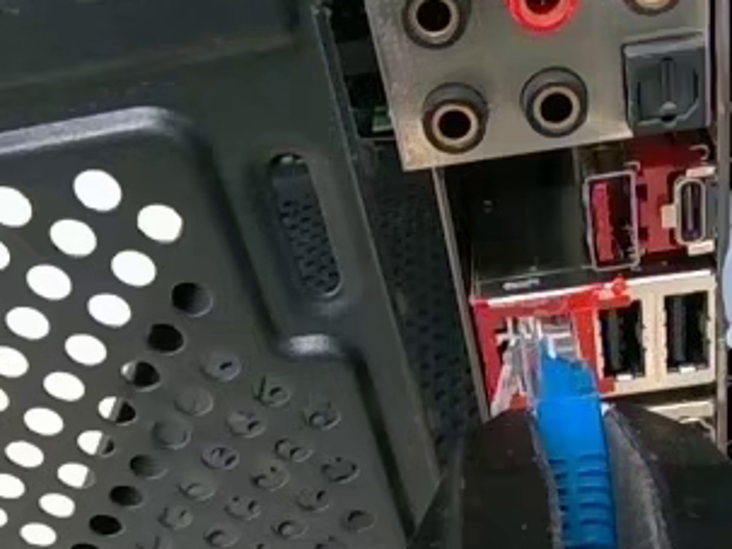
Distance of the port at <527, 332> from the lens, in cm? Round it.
Roughly 12 centimeters.
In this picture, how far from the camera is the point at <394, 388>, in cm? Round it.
Roughly 13 centimeters.
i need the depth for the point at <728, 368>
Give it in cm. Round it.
Roughly 13 centimeters.
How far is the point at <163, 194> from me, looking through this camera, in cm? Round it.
Roughly 11 centimeters.
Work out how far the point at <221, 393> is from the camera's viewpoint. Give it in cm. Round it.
Roughly 13 centimeters.
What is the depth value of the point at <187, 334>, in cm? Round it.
Roughly 12 centimeters.
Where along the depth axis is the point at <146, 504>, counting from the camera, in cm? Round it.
Roughly 14 centimeters.
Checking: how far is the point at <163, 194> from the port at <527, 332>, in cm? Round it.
Roughly 5 centimeters.
